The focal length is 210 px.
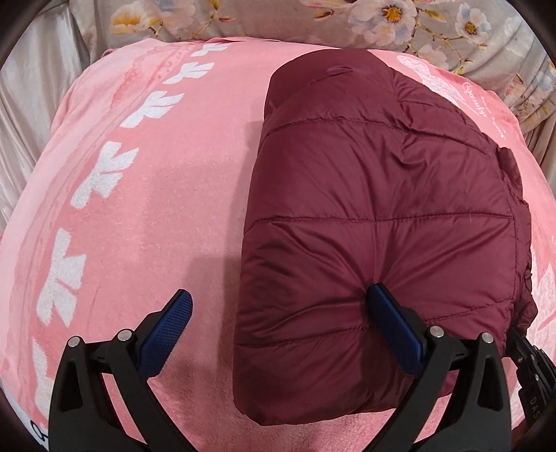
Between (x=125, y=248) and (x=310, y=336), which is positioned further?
(x=125, y=248)

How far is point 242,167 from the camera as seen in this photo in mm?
195

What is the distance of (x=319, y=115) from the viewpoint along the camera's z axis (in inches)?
4.52

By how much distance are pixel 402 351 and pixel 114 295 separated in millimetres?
201

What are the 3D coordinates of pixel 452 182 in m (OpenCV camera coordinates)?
(0.111, -0.027, 0.100)

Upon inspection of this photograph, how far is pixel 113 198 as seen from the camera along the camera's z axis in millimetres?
181

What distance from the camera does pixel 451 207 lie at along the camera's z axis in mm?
98

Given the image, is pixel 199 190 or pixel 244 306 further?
pixel 199 190

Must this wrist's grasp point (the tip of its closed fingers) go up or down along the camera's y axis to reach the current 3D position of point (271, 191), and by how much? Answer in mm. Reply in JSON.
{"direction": "up", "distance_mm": 52}

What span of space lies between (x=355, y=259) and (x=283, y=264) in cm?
3.5

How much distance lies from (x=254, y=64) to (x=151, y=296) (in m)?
0.44

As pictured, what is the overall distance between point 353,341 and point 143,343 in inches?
3.61

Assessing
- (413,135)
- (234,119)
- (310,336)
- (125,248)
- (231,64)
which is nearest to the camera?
(310,336)

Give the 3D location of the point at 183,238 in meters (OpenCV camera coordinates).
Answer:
(-0.076, 0.011, 0.160)

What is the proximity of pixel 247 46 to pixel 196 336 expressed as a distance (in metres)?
0.60

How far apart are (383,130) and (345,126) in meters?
0.03

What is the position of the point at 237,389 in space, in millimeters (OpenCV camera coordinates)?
(-20, 83, 83)

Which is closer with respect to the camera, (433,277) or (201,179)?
(433,277)

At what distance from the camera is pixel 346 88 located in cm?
12.0

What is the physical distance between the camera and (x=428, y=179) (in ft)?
0.34

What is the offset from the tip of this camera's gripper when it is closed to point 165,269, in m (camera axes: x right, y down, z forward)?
(-0.087, -0.001, 0.017)

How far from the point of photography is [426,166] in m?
0.10

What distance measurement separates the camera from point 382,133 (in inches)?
4.34

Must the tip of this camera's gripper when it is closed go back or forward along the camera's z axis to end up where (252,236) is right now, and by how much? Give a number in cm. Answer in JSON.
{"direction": "back", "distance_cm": 2.3}

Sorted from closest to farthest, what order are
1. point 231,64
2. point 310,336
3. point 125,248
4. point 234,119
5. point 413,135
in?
1. point 310,336
2. point 413,135
3. point 125,248
4. point 234,119
5. point 231,64

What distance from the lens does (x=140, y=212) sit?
0.565 ft

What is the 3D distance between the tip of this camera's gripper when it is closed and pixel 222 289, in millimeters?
41
